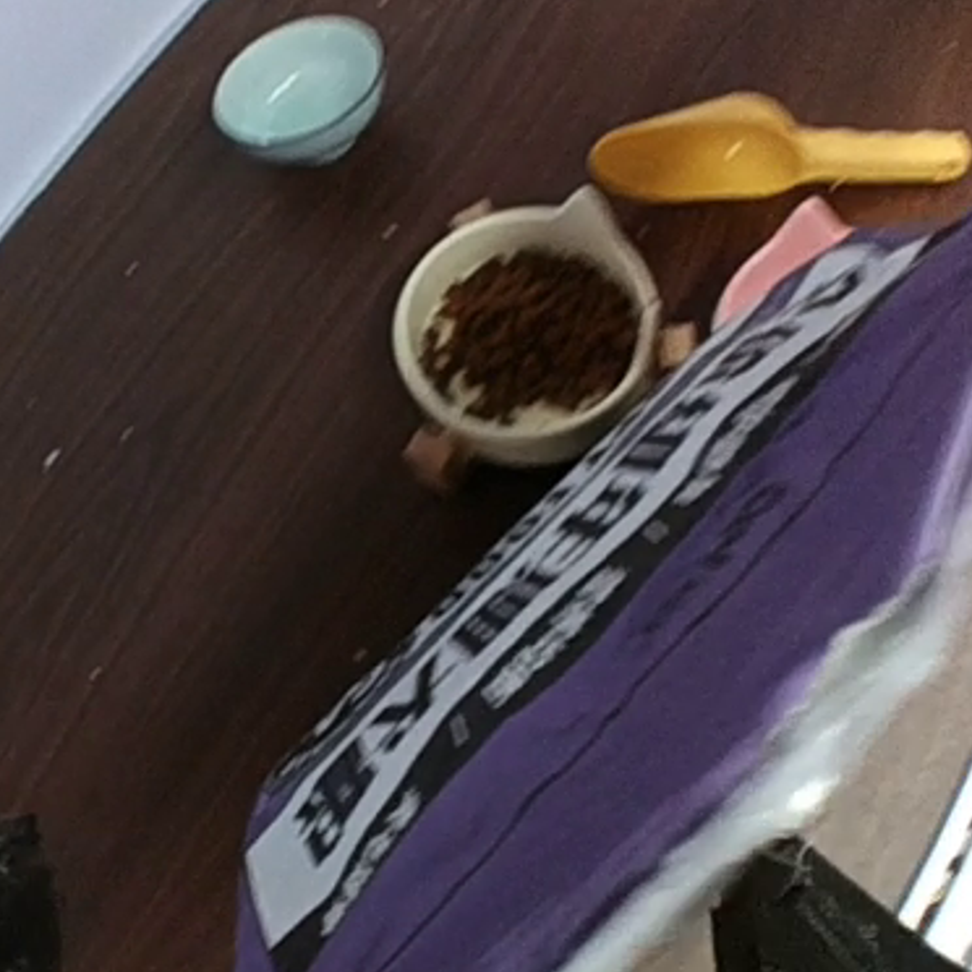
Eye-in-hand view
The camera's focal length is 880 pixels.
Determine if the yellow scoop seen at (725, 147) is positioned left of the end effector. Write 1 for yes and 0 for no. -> 0
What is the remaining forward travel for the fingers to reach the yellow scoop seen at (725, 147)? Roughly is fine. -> 40 cm.
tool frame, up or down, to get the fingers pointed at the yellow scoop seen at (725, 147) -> Up.
